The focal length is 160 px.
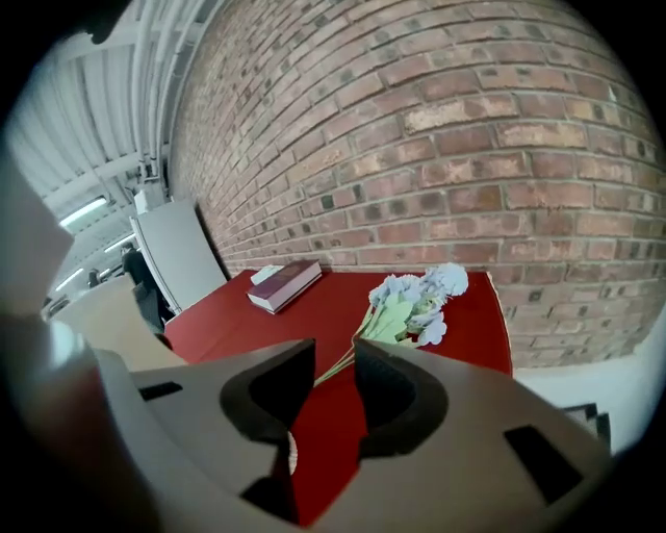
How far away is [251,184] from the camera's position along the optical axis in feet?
1.92

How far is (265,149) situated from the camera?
45.3 cm

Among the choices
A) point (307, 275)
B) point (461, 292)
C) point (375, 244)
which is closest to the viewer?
point (461, 292)

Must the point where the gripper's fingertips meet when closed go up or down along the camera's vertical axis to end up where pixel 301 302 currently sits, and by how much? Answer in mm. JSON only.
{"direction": "down", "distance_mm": 52}

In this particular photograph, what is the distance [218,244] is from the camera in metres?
1.21

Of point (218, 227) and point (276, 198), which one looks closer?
point (276, 198)

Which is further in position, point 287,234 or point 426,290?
point 287,234

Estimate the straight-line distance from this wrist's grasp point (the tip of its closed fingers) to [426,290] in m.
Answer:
0.17

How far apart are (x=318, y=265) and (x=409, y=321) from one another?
37.5cm

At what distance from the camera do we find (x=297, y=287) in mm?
453

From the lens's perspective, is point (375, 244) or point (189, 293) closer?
point (375, 244)

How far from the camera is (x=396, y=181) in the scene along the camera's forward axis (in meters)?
0.31

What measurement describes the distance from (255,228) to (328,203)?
46.3 centimetres

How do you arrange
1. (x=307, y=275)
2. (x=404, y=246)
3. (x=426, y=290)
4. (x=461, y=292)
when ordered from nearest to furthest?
(x=461, y=292), (x=426, y=290), (x=404, y=246), (x=307, y=275)

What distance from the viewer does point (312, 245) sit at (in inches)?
21.60

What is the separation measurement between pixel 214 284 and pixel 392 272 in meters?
1.48

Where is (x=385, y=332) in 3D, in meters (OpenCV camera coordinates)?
(0.067, 0.087, 0.186)

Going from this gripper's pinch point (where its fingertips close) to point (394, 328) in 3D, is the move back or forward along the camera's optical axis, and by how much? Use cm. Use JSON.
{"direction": "forward", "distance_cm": 7.6}

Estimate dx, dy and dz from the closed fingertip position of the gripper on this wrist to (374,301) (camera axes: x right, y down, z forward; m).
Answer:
(0.082, 0.013, 0.168)

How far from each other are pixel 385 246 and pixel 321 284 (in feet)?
0.74

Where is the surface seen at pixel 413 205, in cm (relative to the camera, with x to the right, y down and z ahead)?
(17.8, -13.0, 31.2)

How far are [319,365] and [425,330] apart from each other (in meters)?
0.17

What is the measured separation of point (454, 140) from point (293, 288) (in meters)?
0.52

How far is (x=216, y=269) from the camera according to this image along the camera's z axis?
1.24m

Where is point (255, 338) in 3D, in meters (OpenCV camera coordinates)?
(-0.186, 0.179, 0.335)

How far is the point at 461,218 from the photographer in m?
0.26

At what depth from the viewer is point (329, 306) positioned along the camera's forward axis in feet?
1.23
